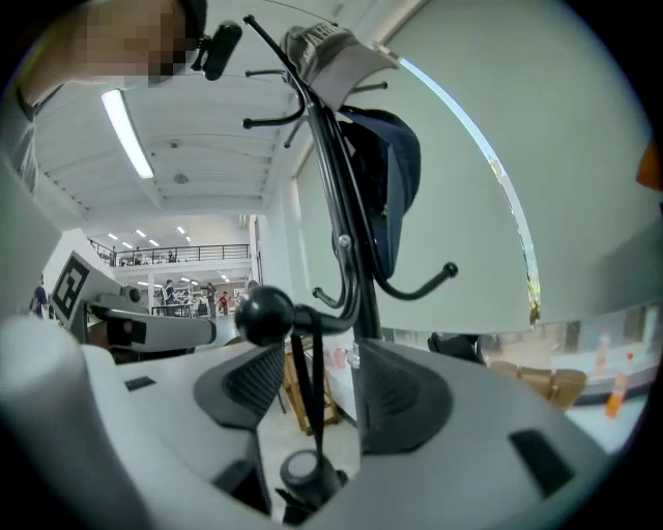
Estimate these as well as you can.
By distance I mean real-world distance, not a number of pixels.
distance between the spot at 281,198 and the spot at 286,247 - 0.70 metres.
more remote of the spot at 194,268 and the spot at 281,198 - The spot at 194,268.
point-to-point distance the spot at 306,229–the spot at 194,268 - 4.97 metres.
